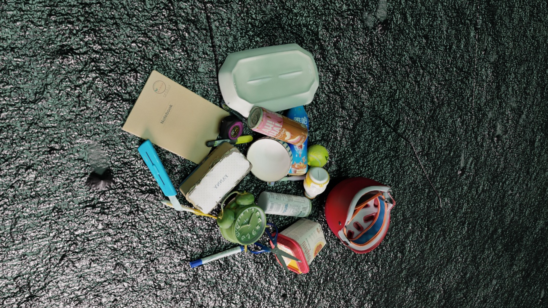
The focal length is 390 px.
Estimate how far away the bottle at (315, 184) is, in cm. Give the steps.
Opposite edges: (314, 166), (314, 198)
Real size ≈ 8.6 cm
Size in pixels = 198 - 166 = 32 px
Depth = focal length * real size / size in pixels = 390 * 8.6 / 32 = 104.8 cm
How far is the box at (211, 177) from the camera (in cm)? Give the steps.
Opposite edges: (239, 151), (189, 202)
Real size ≈ 17.2 cm
Size in pixels = sqrt((239 - 189)^2 + (202 - 151)^2) = 71 px
Depth = focal length * real size / size in pixels = 390 * 17.2 / 71 = 94.5 cm
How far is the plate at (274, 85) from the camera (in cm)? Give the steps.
Opposite edges: (219, 88), (317, 70)
Real size ≈ 24.1 cm
Size in pixels = sqrt((317 - 219)^2 + (88 - 70)^2) = 100 px
Depth = focal length * real size / size in pixels = 390 * 24.1 / 100 = 94.0 cm
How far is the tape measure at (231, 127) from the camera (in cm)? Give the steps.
Opposite edges: (232, 114), (231, 139)
Real size ≈ 6.0 cm
Size in pixels = sqrt((232 - 231)^2 + (139 - 114)^2) = 25 px
Depth = focal length * real size / size in pixels = 390 * 6.0 / 25 = 93.6 cm
